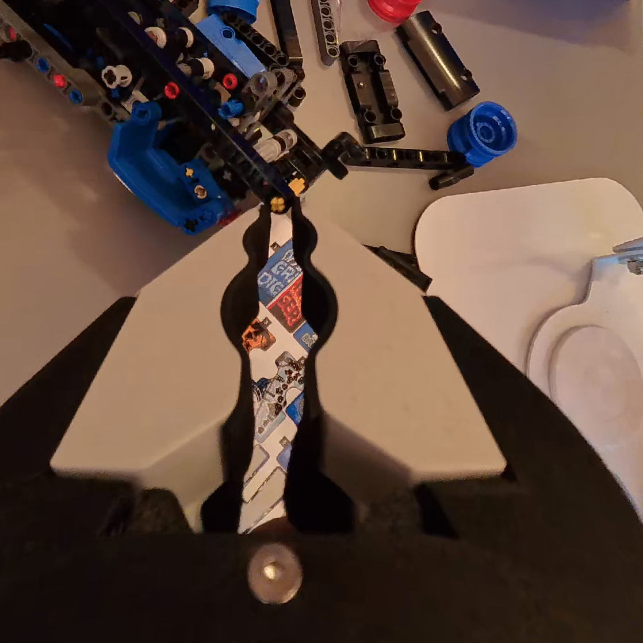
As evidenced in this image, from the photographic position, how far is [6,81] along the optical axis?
0.575 feet

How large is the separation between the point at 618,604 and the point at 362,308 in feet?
0.176

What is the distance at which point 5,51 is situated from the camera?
0.151 m

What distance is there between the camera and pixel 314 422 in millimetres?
79

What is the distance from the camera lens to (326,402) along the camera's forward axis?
7.6 cm

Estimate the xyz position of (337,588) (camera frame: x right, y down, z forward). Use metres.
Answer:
(0.001, 0.027, 0.054)

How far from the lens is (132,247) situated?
0.632ft

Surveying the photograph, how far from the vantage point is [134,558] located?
53mm

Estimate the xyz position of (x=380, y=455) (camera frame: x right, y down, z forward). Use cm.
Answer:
(0.8, 1.8, 7.0)

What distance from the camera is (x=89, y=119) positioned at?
0.188 meters

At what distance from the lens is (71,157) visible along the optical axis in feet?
0.604

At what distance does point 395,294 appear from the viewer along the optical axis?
0.098 meters

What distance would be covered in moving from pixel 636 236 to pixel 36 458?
337 mm

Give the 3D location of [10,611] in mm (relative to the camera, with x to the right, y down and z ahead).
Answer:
(-31, 28, 49)
